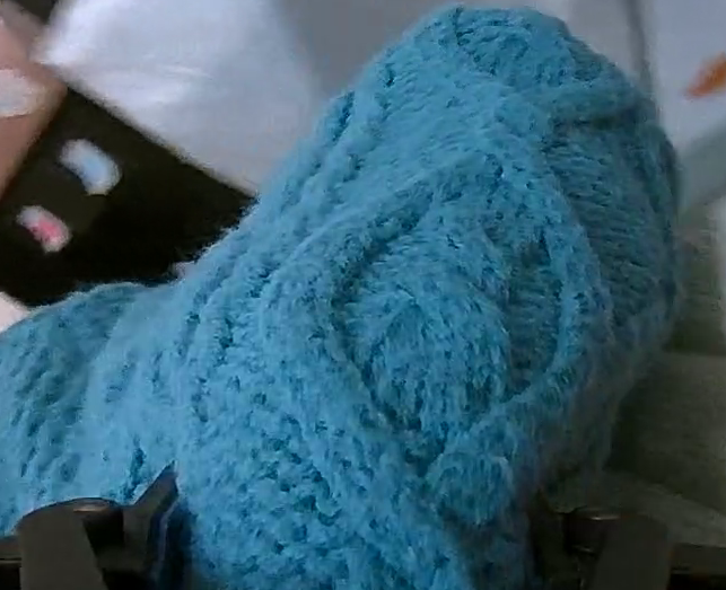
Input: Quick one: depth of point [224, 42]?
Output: 33.2 cm from the camera.
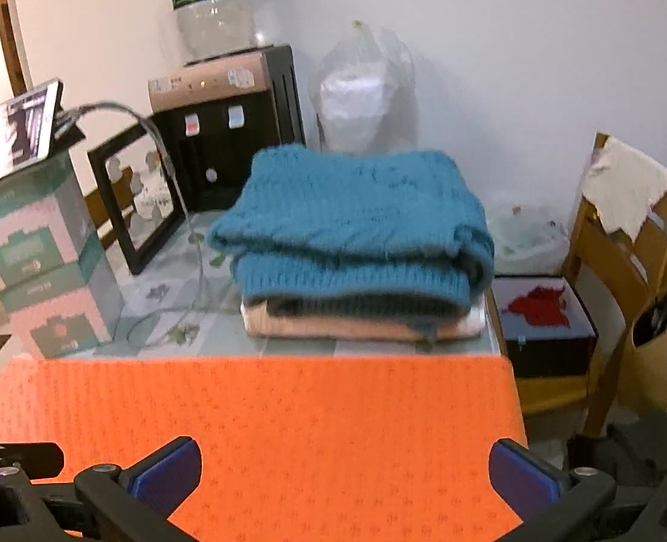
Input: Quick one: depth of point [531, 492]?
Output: 9.0 cm from the camera.
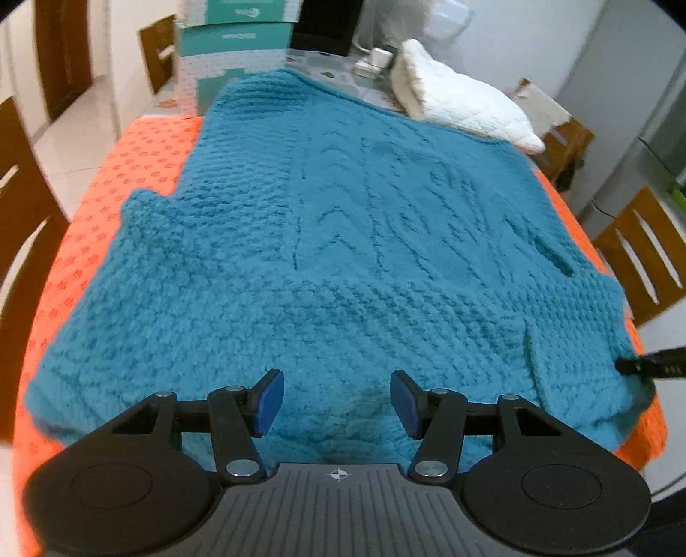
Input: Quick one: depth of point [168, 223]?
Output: 20.2 cm from the camera.
